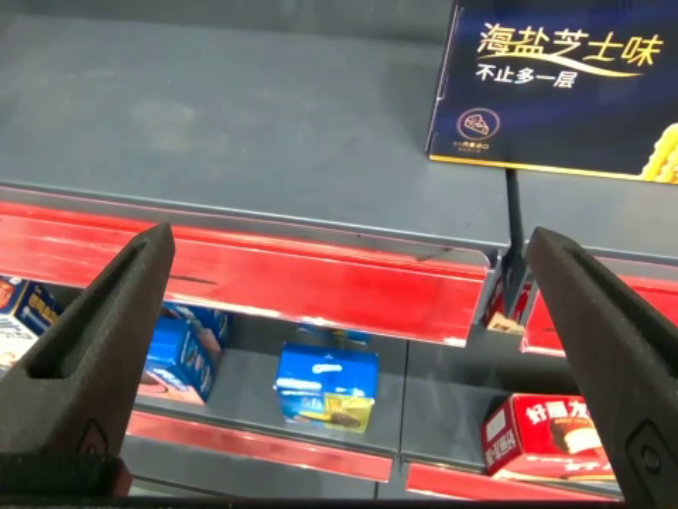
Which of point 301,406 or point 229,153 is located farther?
point 301,406

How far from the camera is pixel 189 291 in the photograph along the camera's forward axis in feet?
0.720

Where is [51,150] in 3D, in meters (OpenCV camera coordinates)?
(-0.146, -0.053, 0.226)

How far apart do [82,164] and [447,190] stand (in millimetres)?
175

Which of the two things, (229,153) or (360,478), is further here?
(360,478)

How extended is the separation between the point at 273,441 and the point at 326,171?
0.420 m

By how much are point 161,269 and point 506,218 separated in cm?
14.7

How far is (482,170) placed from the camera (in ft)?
0.707

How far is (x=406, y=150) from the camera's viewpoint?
222mm

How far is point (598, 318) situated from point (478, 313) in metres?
0.110

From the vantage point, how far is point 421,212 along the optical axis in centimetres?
20.1

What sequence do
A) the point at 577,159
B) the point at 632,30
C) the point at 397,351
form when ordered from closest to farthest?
1. the point at 632,30
2. the point at 577,159
3. the point at 397,351

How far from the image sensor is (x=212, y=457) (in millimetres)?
623

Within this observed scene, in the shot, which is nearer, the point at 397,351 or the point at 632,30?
the point at 632,30

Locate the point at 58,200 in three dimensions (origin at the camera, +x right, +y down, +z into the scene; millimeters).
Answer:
(-130, -25, 208)

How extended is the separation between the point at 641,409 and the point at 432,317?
0.125m

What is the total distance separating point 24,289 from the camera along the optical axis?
18.77 inches

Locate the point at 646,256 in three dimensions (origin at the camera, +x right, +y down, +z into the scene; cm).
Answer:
(12.2, 0.1, 18.6)

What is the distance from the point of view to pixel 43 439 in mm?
63

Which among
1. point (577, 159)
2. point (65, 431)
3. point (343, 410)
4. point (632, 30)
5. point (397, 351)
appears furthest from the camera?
point (397, 351)

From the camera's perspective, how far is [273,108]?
0.792 ft

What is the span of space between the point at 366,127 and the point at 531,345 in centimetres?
12.8

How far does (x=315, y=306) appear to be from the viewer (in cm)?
21.3
